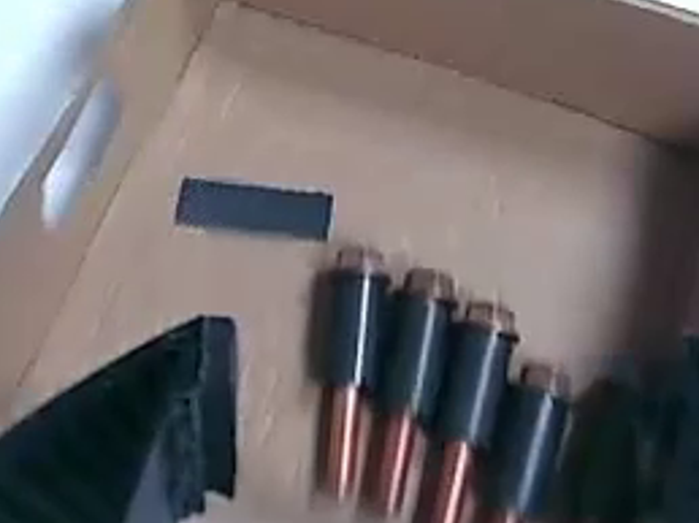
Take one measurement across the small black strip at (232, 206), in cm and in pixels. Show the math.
True size ≈ 5.0 cm
Edge pixels: (178, 201), (331, 217)
Apparent size = √((331 - 178)² + (217 - 201)²) = 154 px
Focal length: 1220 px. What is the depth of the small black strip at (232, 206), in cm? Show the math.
Depth = focal length × true size / apparent size = 1220 × 5.0 / 154 = 39.6 cm
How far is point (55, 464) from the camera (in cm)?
10.9
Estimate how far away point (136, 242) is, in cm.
38.9
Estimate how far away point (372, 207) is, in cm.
39.0
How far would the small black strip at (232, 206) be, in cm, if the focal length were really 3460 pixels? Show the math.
Depth = focal length × true size / apparent size = 3460 × 5.0 / 154 = 112.3 cm
